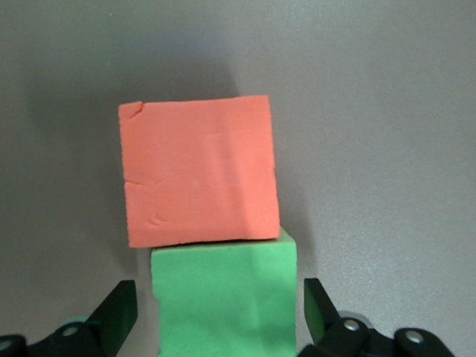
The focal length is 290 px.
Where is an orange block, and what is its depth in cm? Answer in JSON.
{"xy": [198, 156], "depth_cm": 11.3}
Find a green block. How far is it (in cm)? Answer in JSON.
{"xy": [225, 295], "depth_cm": 11.2}
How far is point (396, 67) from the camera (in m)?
0.17
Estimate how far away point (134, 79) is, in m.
0.18
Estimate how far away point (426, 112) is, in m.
0.17
